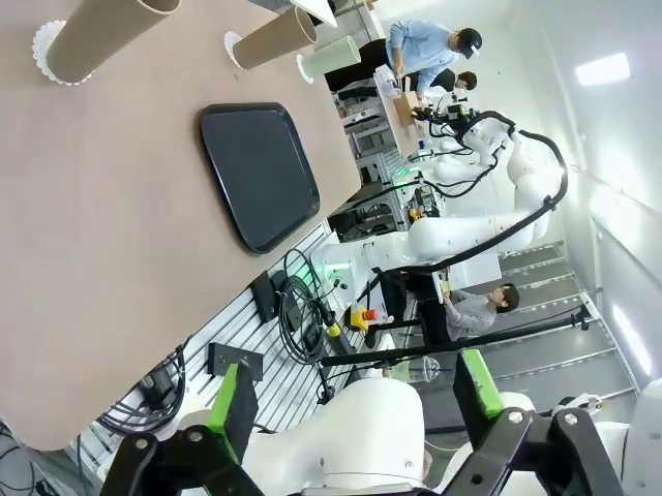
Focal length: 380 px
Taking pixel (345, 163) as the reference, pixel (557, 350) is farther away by 92.7 inches.
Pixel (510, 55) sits 182.9 inches from the camera.
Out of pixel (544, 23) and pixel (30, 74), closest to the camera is pixel (30, 74).
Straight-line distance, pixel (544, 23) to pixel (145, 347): 203.4 inches.
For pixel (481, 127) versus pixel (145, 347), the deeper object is pixel (481, 127).
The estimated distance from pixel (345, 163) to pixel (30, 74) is 37.2 inches.
